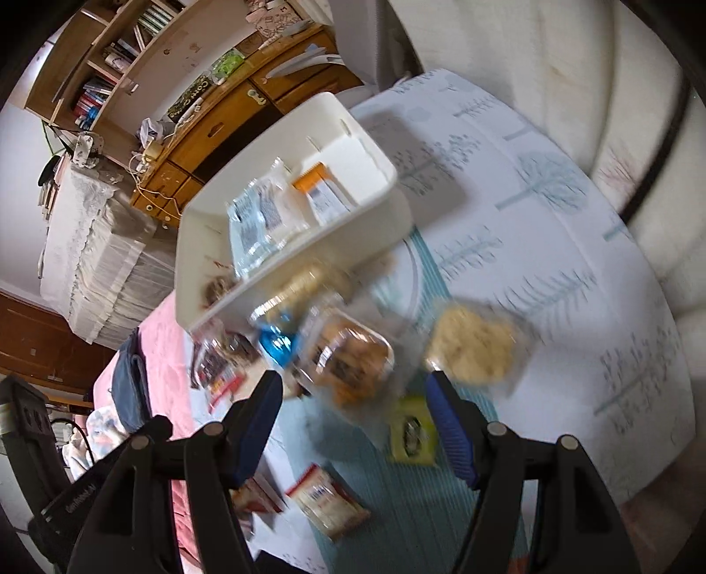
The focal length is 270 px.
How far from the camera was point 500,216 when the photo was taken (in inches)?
9.32

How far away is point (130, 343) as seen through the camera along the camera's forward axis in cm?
77.6

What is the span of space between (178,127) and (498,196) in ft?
4.28

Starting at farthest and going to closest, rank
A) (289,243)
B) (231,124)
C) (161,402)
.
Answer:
(231,124) > (161,402) > (289,243)

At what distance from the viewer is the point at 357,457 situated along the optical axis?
0.790 ft

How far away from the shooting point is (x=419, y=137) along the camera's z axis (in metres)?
0.31

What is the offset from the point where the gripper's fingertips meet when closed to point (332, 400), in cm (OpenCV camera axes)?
(-2.0, 4.8, 9.9)

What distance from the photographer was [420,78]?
34.1cm

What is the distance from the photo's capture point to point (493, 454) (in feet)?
0.21

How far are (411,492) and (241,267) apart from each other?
35.0 cm

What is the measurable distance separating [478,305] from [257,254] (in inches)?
11.12

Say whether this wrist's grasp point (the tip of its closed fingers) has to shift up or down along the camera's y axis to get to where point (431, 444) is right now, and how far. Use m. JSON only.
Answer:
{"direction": "down", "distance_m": 0.083}

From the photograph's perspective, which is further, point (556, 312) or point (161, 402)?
point (161, 402)

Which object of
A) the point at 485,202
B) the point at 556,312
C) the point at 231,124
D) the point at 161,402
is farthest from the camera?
the point at 231,124

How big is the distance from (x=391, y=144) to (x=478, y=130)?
12.3cm

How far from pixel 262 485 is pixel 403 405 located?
0.21m

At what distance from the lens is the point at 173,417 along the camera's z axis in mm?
621

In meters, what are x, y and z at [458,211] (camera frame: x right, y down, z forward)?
(0.110, -0.099, 0.259)

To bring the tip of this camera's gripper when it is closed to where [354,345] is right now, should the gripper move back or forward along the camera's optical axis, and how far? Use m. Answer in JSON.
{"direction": "forward", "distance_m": 0.096}

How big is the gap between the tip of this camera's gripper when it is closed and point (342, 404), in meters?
0.11

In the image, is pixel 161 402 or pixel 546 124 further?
pixel 161 402

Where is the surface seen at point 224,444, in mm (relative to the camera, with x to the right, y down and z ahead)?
(-42, 45, 72)

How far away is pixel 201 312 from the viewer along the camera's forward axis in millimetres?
337

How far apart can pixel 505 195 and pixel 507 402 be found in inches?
8.12

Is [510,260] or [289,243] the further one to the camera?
[289,243]

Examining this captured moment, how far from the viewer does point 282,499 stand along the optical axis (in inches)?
10.29

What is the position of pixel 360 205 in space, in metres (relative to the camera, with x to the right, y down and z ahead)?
(0.005, -0.078, 0.203)
